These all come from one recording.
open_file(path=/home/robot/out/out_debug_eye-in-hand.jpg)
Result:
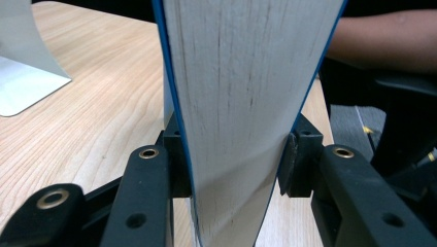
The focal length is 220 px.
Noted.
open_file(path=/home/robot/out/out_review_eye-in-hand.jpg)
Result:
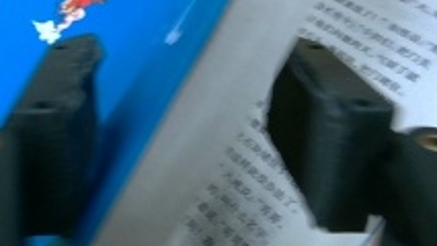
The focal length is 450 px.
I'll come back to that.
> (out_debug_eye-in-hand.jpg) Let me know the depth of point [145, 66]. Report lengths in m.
0.345 m
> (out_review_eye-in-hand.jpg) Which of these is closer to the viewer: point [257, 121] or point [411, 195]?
point [411, 195]
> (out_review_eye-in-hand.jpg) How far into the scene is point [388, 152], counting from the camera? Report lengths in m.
0.076 m
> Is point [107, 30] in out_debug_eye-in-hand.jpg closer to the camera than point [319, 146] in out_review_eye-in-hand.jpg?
nope
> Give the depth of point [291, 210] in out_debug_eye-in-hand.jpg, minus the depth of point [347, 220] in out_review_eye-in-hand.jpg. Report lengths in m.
0.115 m
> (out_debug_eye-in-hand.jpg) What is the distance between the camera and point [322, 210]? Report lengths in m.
0.074 m
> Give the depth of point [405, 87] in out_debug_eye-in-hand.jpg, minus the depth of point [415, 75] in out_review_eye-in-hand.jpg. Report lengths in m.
0.130 m
